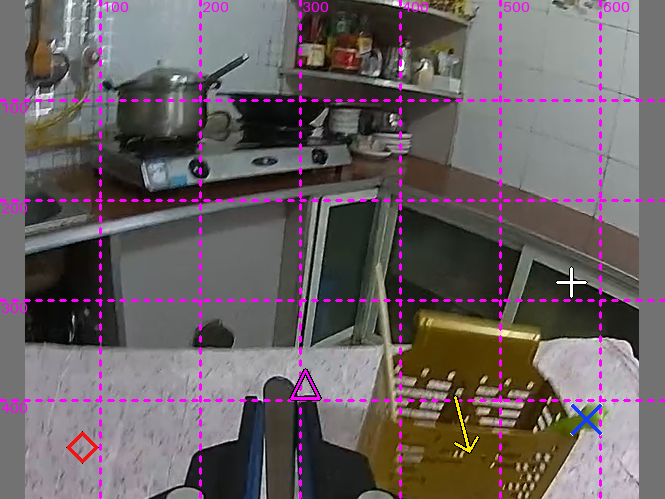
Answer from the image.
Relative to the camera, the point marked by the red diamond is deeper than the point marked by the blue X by 2.8 inches.
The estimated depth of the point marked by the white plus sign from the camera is 46.7 inches.
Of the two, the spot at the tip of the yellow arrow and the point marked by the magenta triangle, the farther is the point marked by the magenta triangle.
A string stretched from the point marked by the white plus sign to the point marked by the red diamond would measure 48.4 inches.
